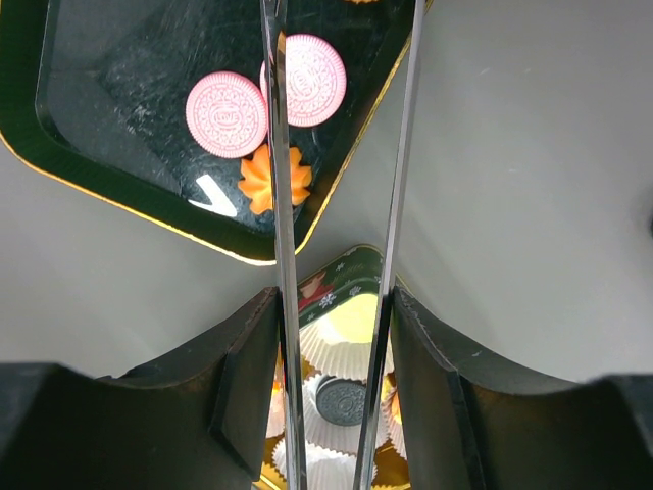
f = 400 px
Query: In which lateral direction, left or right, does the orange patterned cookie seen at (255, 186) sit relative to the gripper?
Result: Left
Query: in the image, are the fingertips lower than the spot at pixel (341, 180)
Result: Yes
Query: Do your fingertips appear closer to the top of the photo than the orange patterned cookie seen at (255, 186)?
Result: No
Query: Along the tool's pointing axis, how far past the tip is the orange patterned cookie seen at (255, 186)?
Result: Around 93 millimetres
